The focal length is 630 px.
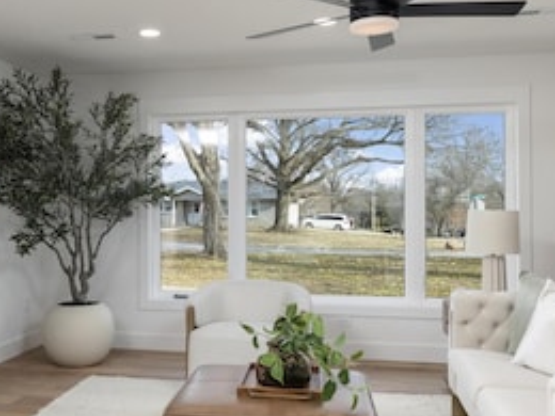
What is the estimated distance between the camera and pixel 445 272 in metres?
5.38

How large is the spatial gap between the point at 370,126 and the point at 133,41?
215 cm

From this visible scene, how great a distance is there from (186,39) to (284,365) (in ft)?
8.64

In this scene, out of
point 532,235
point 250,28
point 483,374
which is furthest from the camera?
point 532,235

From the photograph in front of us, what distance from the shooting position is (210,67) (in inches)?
213

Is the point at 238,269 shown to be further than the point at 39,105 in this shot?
Yes

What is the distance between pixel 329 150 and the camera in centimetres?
553

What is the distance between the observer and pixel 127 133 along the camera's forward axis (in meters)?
5.20

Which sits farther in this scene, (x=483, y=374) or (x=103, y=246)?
(x=103, y=246)

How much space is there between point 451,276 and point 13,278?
368 cm

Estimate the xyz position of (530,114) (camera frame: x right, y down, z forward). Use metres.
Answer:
(1.93, -0.73, 5.10)

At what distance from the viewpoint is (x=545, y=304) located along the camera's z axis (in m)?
3.23

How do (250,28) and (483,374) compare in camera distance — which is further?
(250,28)

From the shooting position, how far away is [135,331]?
5.52 m

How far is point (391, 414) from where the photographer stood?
387cm

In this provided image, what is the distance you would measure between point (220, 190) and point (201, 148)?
0.42 meters

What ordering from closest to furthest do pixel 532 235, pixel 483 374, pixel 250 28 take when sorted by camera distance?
pixel 483 374 < pixel 250 28 < pixel 532 235

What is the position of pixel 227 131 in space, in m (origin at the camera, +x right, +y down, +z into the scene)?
(-0.47, -0.69, 5.57)

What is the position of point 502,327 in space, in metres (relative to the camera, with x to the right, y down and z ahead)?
(1.25, 0.68, 3.71)

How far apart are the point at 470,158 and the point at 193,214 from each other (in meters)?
2.42

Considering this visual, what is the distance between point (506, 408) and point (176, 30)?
120 inches

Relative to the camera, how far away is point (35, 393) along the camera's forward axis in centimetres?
403

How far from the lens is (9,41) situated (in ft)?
14.5
